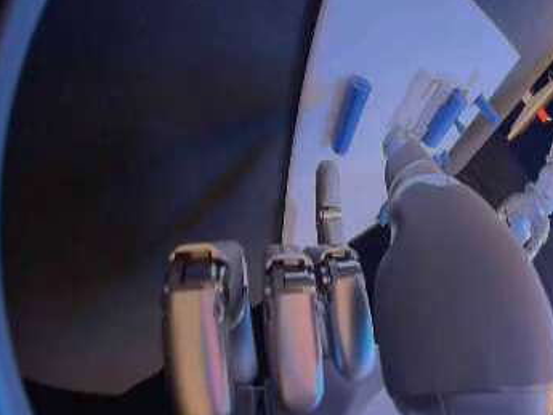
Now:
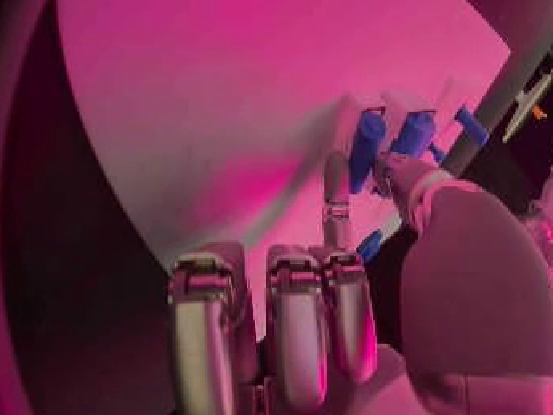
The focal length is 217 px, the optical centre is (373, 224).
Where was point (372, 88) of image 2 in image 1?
[434, 69]
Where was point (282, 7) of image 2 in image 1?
[414, 15]
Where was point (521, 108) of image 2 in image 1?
[527, 109]
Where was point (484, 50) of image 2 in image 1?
[499, 54]
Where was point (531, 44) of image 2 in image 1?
[537, 51]
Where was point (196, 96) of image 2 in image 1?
[368, 44]
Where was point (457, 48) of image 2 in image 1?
[482, 51]
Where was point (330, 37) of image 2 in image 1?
[426, 35]
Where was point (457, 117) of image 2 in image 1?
[476, 102]
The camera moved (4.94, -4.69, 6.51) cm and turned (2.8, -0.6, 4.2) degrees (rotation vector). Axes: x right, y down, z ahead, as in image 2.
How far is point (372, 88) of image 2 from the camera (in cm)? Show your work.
Same point in image 1: (434, 69)
Lens distortion: too large to triangulate
Estimated depth ≈ 11.3 cm
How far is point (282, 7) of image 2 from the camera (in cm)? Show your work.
Same point in image 1: (414, 15)
Lens distortion: too large to triangulate
Estimated depth ≈ 5.4 cm
